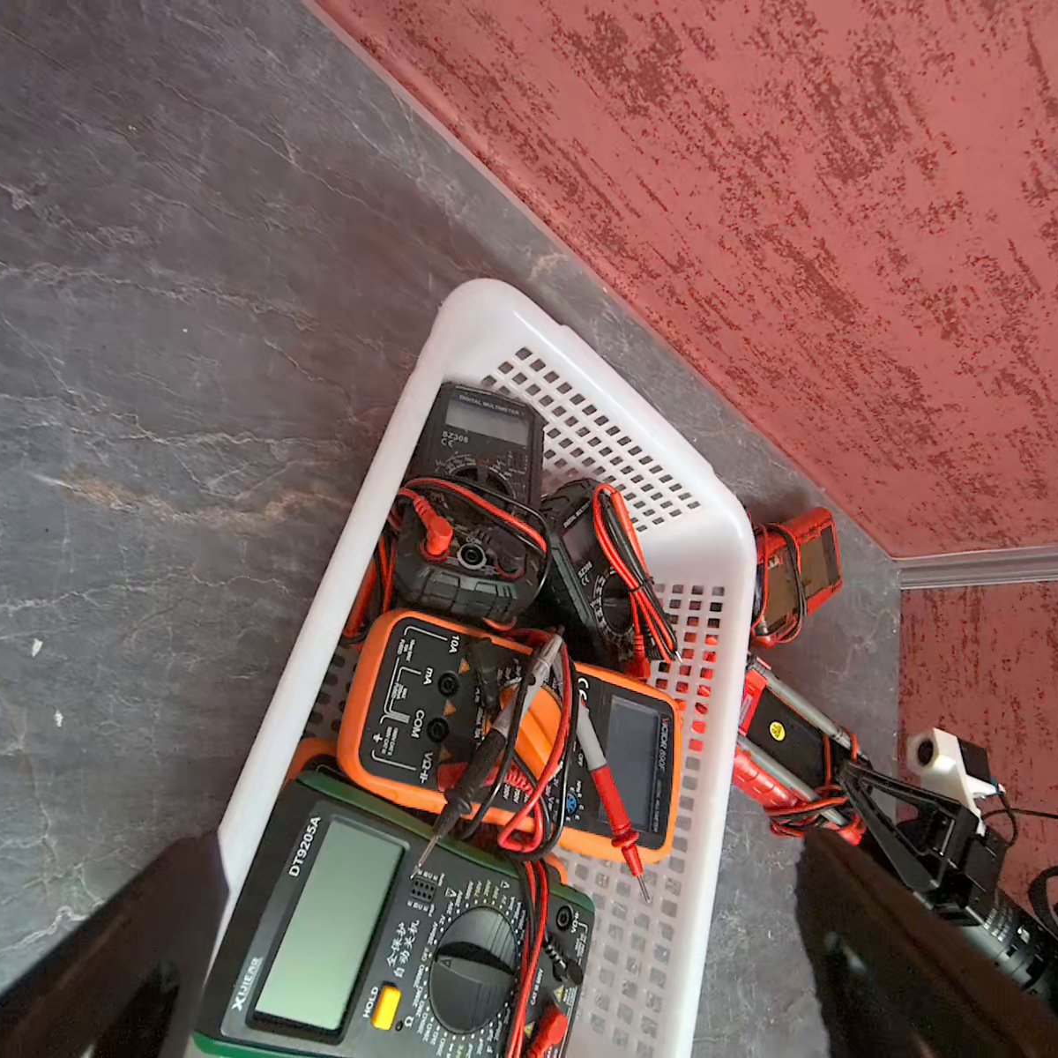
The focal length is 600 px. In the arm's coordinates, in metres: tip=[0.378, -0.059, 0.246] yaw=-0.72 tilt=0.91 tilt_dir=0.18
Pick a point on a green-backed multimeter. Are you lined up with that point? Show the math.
Green-backed multimeter: at (367, 957)
Going straight down, the gripper lands at: (258, 755)
Gap right in the picture ≈ 0.055 m
Gap up in the picture ≈ -0.078 m
Picture right, in the arm's axes = (cos(yaw), sin(yaw)) = (cos(-0.72), sin(-0.72)) = (0.752, -0.659)
Picture up, in the arm's axes = (-sin(yaw), cos(yaw)) = (0.659, 0.752)
Move = gap right · picture right + gap up · picture up = 0.055 · (0.752, -0.659) + (-0.078) · (0.659, 0.752) = (-0.010, -0.095) m
Goal = tip + move = (0.378, -0.059) + (-0.010, -0.095) = (0.368, -0.154) m
Distance to move = √((-0.010)² + (-0.095)²) = 0.096 m
Lined up (within 0.02 m)? 0.096 ≥ 0.02, so no
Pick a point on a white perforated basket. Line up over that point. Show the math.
White perforated basket: at (496, 343)
Going straight down, the gripper lands at: (258, 755)
Gap right in the picture ≈ 0.109 m
Gap up in the picture ≈ 0.176 m
Picture right, in the arm's axes = (cos(yaw), sin(yaw)) = (cos(-0.72), sin(-0.72)) = (0.752, -0.659)
Picture up, in the arm's axes = (-sin(yaw), cos(yaw)) = (0.659, 0.752)
Move = gap right · picture right + gap up · picture up = 0.109 · (0.752, -0.659) + 0.176 · (0.659, 0.752) = (0.198, 0.061) m
Goal = tip + move = (0.378, -0.059) + (0.198, 0.061) = (0.576, 0.002) m
Distance to move = √(0.198² + 0.061²) = 0.207 m
Lined up before moving (within 0.02 m)? 0.207 ≥ 0.02, so no
